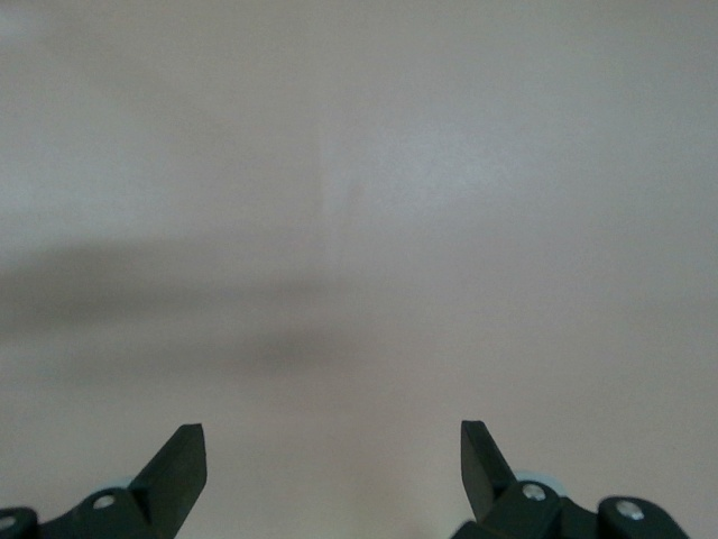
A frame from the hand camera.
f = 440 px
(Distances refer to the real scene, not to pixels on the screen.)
Quick check: how far is the point at column 698, row 371 from the point at column 64, row 426?
Best guess: 38.6 inches.
Distance from the point at column 167, row 432 to the point at column 405, row 419?
roughly 14.7 inches
What's the distance to the point at column 405, row 419 from the camera position?
26.2 inches, roughly.
Need depth of the point at column 438, row 79 from the camera.
Roughly 23.6 inches.
depth of the point at column 698, row 371
Around 25.4 inches.
